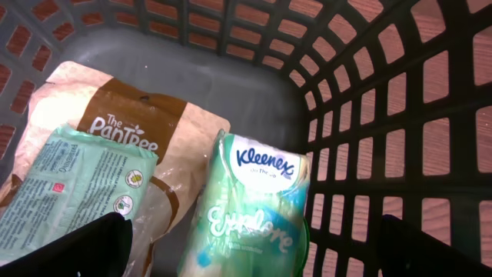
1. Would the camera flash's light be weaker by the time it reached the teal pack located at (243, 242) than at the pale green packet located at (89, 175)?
No
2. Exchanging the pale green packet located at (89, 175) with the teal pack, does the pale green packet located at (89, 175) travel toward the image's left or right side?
Right
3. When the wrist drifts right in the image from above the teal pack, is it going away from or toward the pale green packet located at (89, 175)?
Away from
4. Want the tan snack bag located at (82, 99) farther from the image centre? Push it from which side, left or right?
Right
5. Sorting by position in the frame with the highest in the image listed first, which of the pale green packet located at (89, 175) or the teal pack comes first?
The pale green packet
